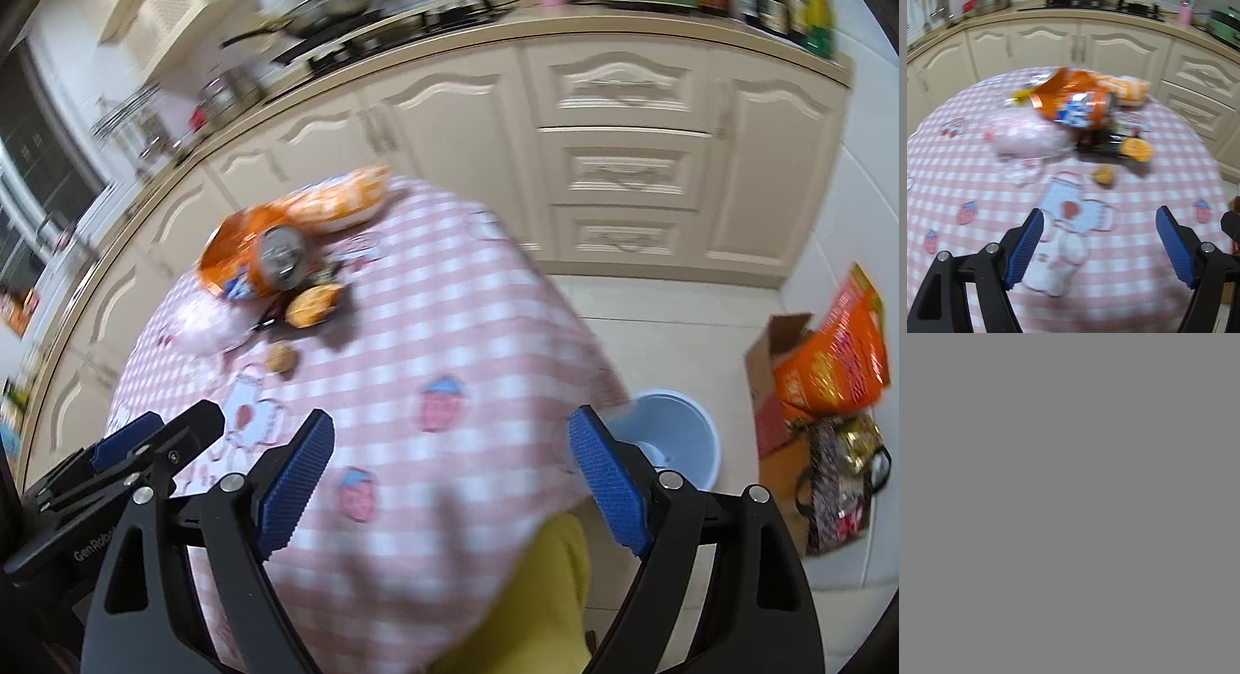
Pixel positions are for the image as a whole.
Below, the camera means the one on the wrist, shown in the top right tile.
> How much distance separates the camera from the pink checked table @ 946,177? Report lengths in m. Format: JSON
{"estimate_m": 0.190}
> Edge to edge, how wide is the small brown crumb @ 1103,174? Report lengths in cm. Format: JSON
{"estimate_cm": 2.6}
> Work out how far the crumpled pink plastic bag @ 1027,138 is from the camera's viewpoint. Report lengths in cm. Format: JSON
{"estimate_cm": 19.5}
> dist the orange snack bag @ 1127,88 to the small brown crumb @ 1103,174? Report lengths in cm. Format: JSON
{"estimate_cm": 14.9}
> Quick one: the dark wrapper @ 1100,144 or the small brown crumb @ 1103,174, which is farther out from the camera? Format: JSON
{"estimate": "dark wrapper"}
